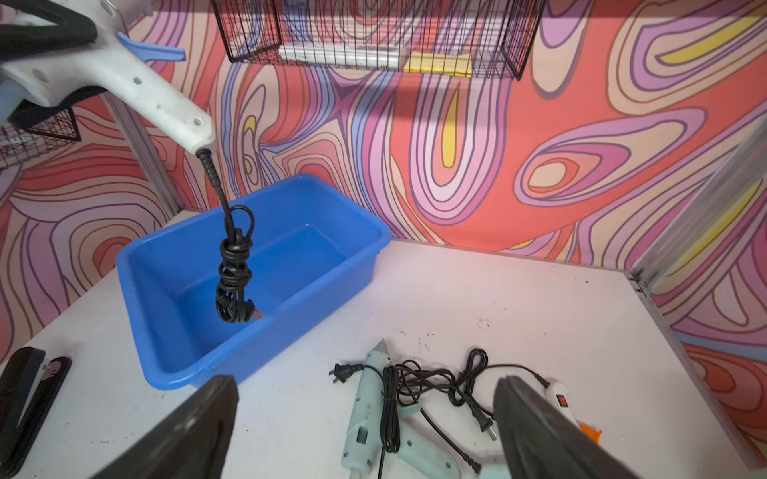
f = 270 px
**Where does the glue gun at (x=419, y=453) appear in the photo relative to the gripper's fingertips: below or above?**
Below.

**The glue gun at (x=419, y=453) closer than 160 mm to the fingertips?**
No.

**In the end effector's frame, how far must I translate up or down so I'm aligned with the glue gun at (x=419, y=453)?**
Down 296 mm.

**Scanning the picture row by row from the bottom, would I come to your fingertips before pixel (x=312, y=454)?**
No.

